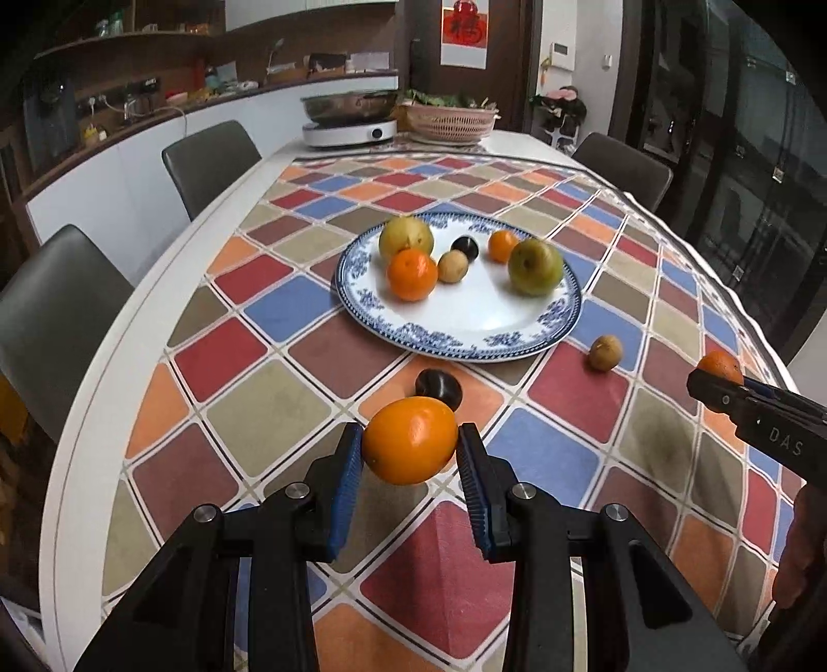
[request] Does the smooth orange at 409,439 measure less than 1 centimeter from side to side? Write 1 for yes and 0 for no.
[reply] 0
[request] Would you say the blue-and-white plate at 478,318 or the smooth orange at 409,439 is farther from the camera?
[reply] That's the blue-and-white plate.
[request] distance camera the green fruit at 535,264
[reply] It's roughly 233 millimeters from the lens.
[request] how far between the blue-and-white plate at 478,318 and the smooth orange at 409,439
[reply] It's about 157 millimeters.
